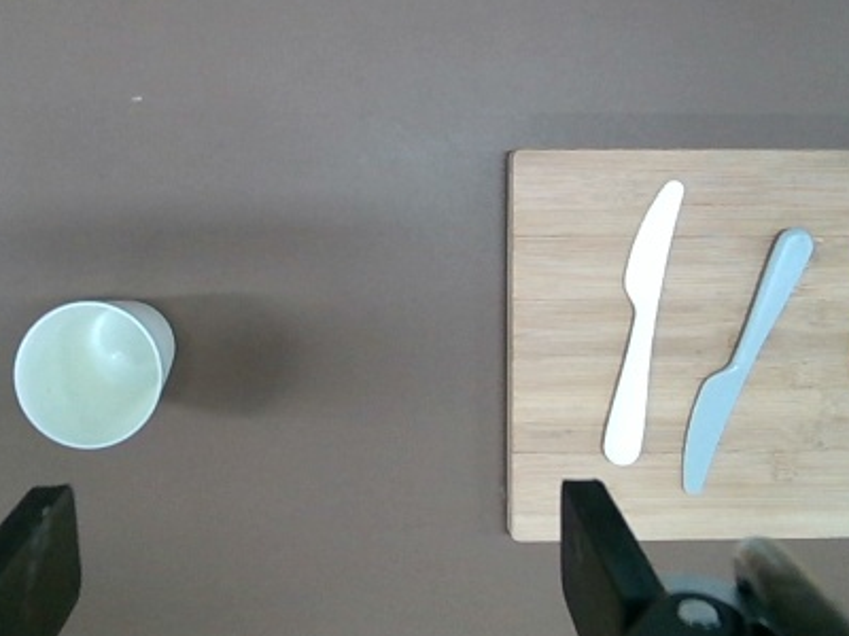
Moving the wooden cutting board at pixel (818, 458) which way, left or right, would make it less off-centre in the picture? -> Left.
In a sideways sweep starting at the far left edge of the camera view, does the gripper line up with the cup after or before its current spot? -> Before.
